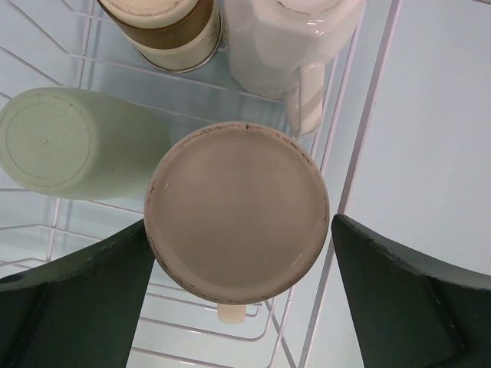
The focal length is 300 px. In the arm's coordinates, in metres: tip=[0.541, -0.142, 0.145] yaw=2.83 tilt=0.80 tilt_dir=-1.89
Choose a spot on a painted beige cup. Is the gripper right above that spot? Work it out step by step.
Painted beige cup: at (235, 216)
Spot straight below the gripper: (244, 222)
Offset right in the picture ≈ -0.003 m
Offset up in the picture ≈ 0.007 m
Picture right, in the arm's axes = (cos(yaw), sin(yaw)) = (cos(2.83), sin(2.83)) = (-0.952, 0.307)
Picture up, in the arm's axes = (-sin(yaw), cos(yaw)) = (-0.307, -0.952)
Move = offset right × picture right + offset up × picture up = -0.003 × (-0.952, 0.307) + 0.007 × (-0.307, -0.952) = (0.001, -0.008) m
Target = tip + move = (0.541, -0.142) + (0.001, -0.008) = (0.542, -0.150) m
Distance to move = √(0.001² + (-0.008)²) = 0.008 m
Lined up (within 0.02 m)? 0.008 < 0.02, so yes
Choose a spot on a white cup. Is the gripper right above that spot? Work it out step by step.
White cup: at (281, 41)
Spot straight below the gripper: (244, 222)
Offset right in the picture ≈ 0.019 m
Offset up in the picture ≈ 0.090 m
Picture right, in the arm's axes = (cos(yaw), sin(yaw)) = (cos(2.83), sin(2.83)) = (-0.952, 0.307)
Picture up, in the arm's axes = (-sin(yaw), cos(yaw)) = (-0.307, -0.952)
Move = offset right × picture right + offset up × picture up = 0.019 × (-0.952, 0.307) + 0.090 × (-0.307, -0.952) = (-0.046, -0.080) m
Target = tip + move = (0.541, -0.142) + (-0.046, -0.080) = (0.495, -0.222) m
Distance to move = √((-0.046)² + (-0.080)²) = 0.092 m
Lined up (within 0.02 m)? 0.092 ≥ 0.02, so no
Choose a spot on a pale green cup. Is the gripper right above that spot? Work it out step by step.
Pale green cup: at (74, 143)
Spot straight below the gripper: (244, 222)
Offset right in the picture ≈ -0.085 m
Offset up in the picture ≈ 0.039 m
Picture right, in the arm's axes = (cos(yaw), sin(yaw)) = (cos(2.83), sin(2.83)) = (-0.952, 0.307)
Picture up, in the arm's axes = (-sin(yaw), cos(yaw)) = (-0.307, -0.952)
Move = offset right × picture right + offset up × picture up = -0.085 × (-0.952, 0.307) + 0.039 × (-0.307, -0.952) = (0.069, -0.063) m
Target = tip + move = (0.541, -0.142) + (0.069, -0.063) = (0.610, -0.205) m
Distance to move = √(0.069² + (-0.063)²) = 0.093 m
Lined up (within 0.02 m)? 0.093 ≥ 0.02, so no
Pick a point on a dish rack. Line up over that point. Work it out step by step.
Dish rack: at (80, 50)
Spot straight below the gripper: (244, 222)
Offset right in the picture ≈ -0.144 m
Offset up in the picture ≈ 0.129 m
Picture right, in the arm's axes = (cos(yaw), sin(yaw)) = (cos(2.83), sin(2.83)) = (-0.952, 0.307)
Picture up, in the arm's axes = (-sin(yaw), cos(yaw)) = (-0.307, -0.952)
Move = offset right × picture right + offset up × picture up = -0.144 × (-0.952, 0.307) + 0.129 × (-0.307, -0.952) = (0.097, -0.167) m
Target = tip + move = (0.541, -0.142) + (0.097, -0.167) = (0.638, -0.309) m
Distance to move = √(0.097² + (-0.167)²) = 0.193 m
Lined up before the move (within 0.02 m)? 0.193 ≥ 0.02, so no
